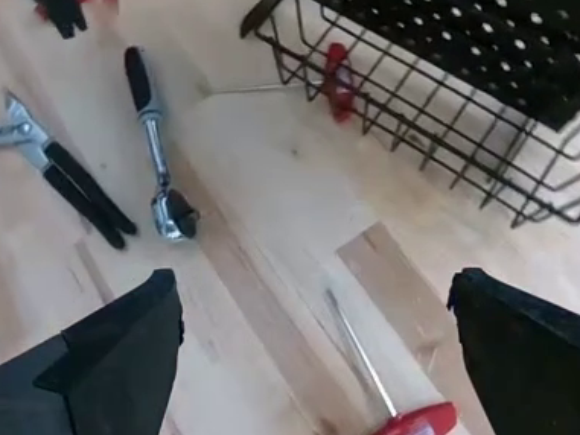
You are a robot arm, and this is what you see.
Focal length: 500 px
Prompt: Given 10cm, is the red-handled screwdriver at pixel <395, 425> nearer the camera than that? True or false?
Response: False.

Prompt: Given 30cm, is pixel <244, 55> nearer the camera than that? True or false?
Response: False.

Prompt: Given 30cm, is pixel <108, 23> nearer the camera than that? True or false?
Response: False.

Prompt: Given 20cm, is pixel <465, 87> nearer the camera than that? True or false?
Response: False.

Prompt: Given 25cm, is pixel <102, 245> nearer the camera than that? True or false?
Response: False.

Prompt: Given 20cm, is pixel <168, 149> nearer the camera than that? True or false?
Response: False.

